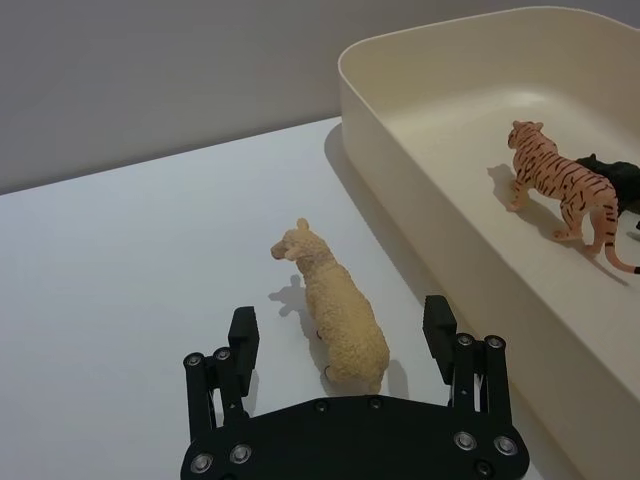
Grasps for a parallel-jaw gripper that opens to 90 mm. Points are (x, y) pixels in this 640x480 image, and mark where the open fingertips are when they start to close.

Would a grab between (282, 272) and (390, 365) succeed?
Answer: No

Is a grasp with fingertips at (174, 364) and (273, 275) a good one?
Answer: No

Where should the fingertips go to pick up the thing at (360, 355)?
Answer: [[288, 327], [370, 289]]

